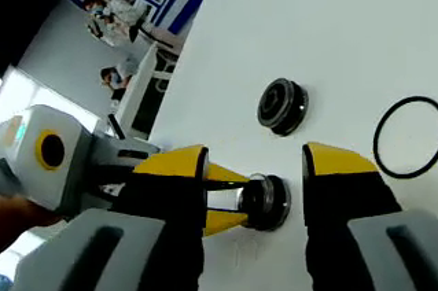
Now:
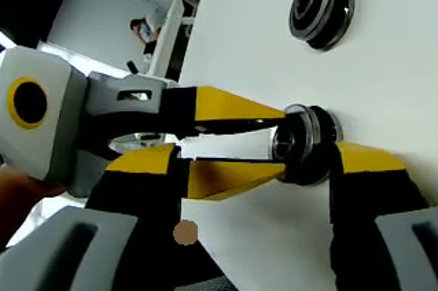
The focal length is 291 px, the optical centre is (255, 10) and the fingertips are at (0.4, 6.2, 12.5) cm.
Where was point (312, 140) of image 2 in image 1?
[268, 200]
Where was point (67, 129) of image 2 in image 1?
[75, 173]
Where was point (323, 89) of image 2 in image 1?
[279, 164]
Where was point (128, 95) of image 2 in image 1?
[126, 153]
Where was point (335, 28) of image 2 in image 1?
[292, 121]
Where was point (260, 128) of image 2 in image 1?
[230, 188]
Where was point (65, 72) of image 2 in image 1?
[77, 129]
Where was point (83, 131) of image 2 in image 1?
[86, 175]
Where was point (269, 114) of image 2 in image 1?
[238, 179]
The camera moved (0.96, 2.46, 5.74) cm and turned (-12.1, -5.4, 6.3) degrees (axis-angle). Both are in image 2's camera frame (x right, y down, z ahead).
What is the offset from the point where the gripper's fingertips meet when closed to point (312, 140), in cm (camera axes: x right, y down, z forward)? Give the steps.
In image 1: (268, 200)
Lens distortion: too large to triangulate
Depth by eye ≈ 12.0 cm
Right of the camera ≈ 2.6 cm
Down from the camera ≈ 5.9 cm
Offset = (right, down, depth) - fingertips = (2.6, 5.9, 12.0) - (0.4, 6.2, 12.5) = (2.2, -0.3, -0.5) cm
Between the fingers? maybe
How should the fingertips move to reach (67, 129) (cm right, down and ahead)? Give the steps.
In image 1: (75, 173)
Lens distortion: noticeable, but triangulation still works here
Corrected for the turn = (75, 173) rotated by (12.1, 5.4, -6.3) degrees = (138, 109)
Shift in x = 138 - 67 = 71 px
Pixels from centre = 138 - 255 = -117 px
Depth = (focal length × move right - pixels from centre × move ahead) / shift = (291 × 0.96 - (-117) × 5.74) / 71 = (279.36 - (-671.58)) / 71 = 950.94 / 71 = 13.4 cm
Right of the camera ≈ -11.0 cm
Down from the camera ≈ 7.0 cm
Offset = (right, down, depth) - fingertips = (-11.0, 7.0, 13.4) - (0.4, 6.2, 12.5) = (-11.4, 0.8, 0.9) cm
Between the fingers? no
